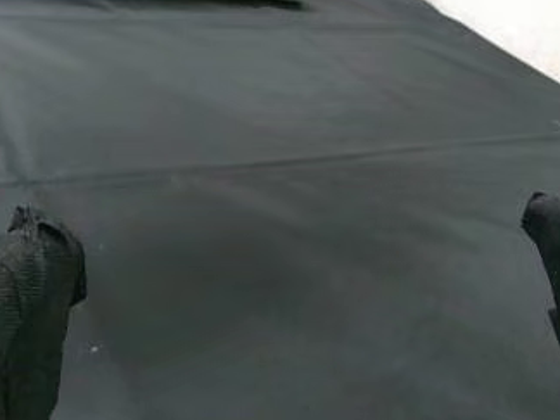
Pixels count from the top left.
Of the two, point [37, 156] and point [215, 130], which is closest to the camera?
Answer:
point [37, 156]
Find the depth of point [146, 239]. (Unit: centimetres)
Answer:
30.8
Let me know the depth of point [350, 140]. (Unit: centimetres)
Answer:
44.1
point [254, 144] further than 60 cm from cam
(yes/no)
Answer:
No.
